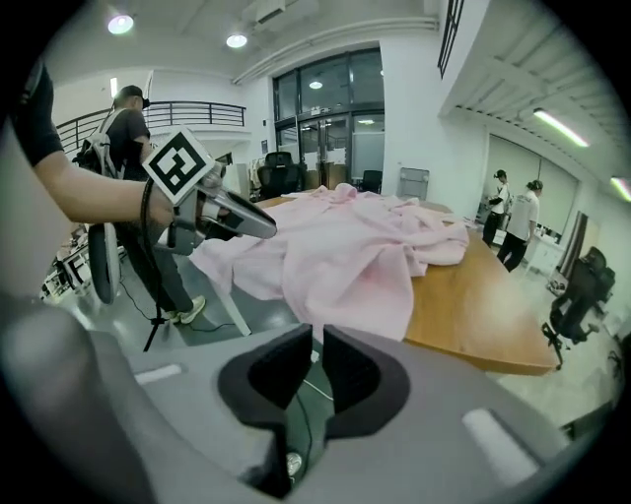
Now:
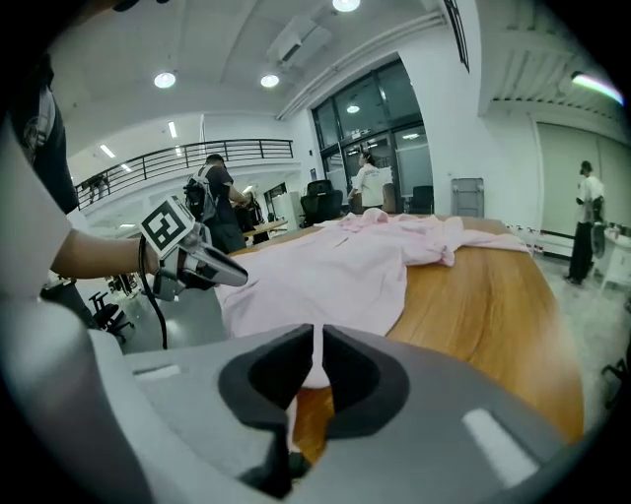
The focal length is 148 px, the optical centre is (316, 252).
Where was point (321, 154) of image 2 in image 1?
[276, 125]
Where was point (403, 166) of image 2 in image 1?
[357, 149]
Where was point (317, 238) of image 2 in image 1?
[299, 206]
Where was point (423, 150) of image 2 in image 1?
[379, 136]
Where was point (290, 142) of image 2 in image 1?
[243, 109]
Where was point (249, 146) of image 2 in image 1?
[198, 109]
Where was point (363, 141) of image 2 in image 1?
[321, 119]
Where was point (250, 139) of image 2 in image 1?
[200, 101]
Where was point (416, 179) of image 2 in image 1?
[367, 163]
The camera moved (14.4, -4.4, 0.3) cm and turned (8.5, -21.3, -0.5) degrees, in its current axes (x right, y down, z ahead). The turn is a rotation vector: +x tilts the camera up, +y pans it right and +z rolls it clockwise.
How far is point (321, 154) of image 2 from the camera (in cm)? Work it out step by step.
Match in image 1: (276, 125)
Lens distortion: too large to triangulate
Depth by eye ~ 475.2 cm
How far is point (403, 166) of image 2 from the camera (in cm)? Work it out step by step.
Match in image 1: (357, 149)
Lens distortion: too large to triangulate
Depth by eye ~ 318.4 cm
